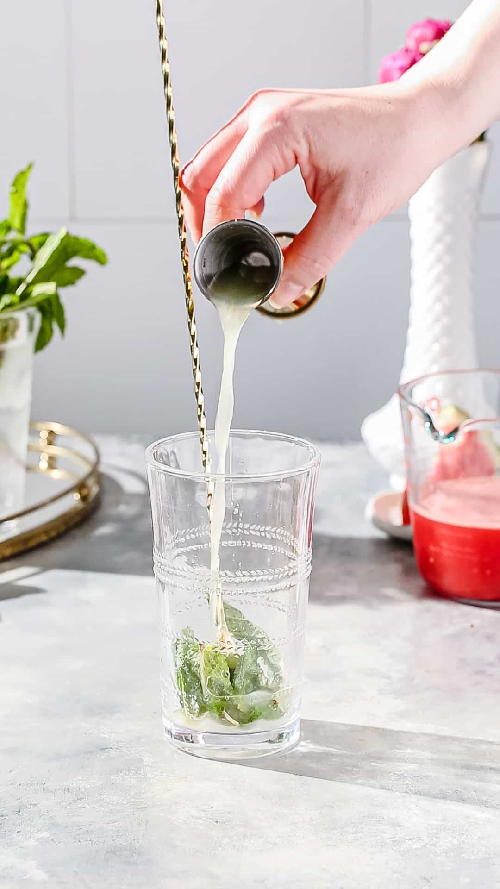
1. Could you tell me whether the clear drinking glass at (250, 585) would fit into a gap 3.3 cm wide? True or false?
false
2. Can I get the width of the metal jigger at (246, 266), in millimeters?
~35 mm
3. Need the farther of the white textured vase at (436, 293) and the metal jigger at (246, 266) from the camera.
the white textured vase
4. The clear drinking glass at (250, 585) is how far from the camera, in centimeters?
~71.0 cm
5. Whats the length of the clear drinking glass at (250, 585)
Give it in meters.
~0.147 m
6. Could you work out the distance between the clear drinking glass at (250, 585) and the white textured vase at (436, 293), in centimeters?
~31.4 cm
